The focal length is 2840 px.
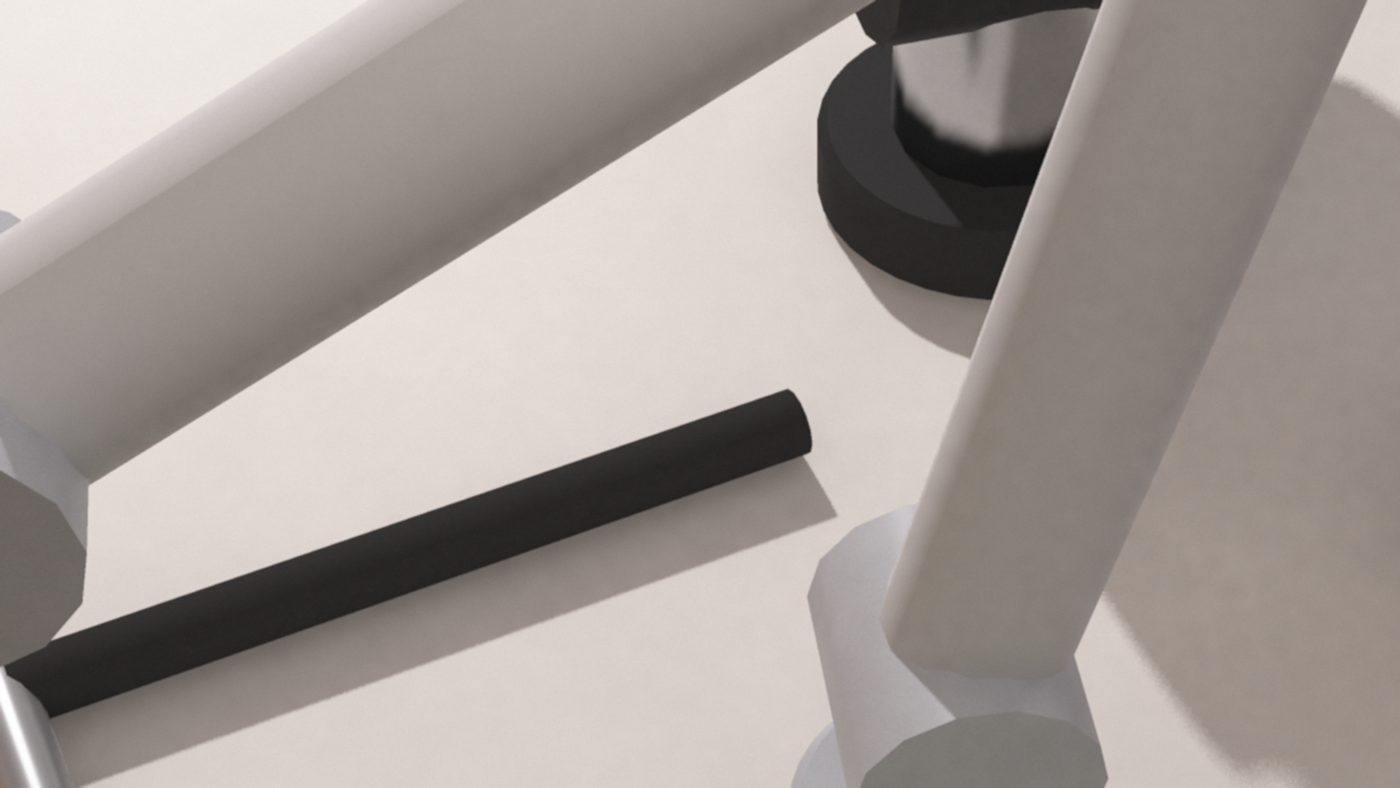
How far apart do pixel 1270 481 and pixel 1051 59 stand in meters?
0.172

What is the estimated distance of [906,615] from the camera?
2.611 feet

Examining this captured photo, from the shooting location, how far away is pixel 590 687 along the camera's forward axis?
3.136 feet

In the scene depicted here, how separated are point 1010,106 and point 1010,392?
0.337m

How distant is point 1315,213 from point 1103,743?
280mm

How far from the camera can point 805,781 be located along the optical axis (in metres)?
0.883

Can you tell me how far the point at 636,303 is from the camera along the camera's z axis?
1087 mm

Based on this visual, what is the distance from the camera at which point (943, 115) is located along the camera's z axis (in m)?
1.060

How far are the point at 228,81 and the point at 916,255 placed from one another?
1.022ft

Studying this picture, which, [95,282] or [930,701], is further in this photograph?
[930,701]

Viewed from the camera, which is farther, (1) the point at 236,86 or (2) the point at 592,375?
(2) the point at 592,375

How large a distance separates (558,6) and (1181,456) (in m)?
0.497

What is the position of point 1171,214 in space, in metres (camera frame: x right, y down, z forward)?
(0.112, -0.043, 0.675)

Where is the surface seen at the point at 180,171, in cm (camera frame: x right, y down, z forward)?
(-10.9, -4.7, 59.9)

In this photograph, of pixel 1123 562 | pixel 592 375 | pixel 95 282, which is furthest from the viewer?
pixel 592 375

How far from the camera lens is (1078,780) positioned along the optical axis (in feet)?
2.657

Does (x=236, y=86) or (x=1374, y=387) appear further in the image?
(x=1374, y=387)

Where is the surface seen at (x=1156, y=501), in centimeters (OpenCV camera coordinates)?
(16.2, 3.8, 100.8)

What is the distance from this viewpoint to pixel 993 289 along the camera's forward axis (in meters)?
1.074

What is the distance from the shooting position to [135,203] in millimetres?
600

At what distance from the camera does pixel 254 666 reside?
0.966 m

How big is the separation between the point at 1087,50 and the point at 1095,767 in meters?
0.226

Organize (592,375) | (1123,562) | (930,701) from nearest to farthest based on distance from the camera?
(930,701) < (1123,562) < (592,375)
